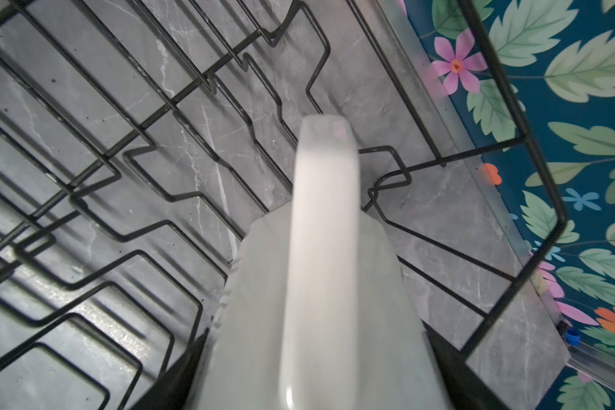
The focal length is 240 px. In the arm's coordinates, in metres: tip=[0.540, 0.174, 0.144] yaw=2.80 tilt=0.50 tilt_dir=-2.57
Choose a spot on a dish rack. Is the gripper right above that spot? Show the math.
Dish rack: pixel (36, 234)
Spot straight below the gripper: (269, 259)
Gap right in the picture ≈ -0.150 m
Gap up in the picture ≈ 0.030 m
Picture right, in the arm's axes = (cos(yaw), sin(yaw)) = (cos(2.80), sin(2.80)) = (-0.942, 0.335)
Picture up, in the arm's axes = (-sin(yaw), cos(yaw)) = (-0.335, -0.942)
Move = gap right * picture right + gap up * picture up = -0.150 * (-0.942, 0.335) + 0.030 * (-0.335, -0.942) = (0.131, -0.079) m
Target = tip + move = (0.540, 0.174) + (0.131, -0.079) = (0.671, 0.095) m
Length of the move = sqrt(0.131^2 + (-0.079)^2) = 0.153 m
Lined up (within 0.02 m)? 0.153 >= 0.02, so no
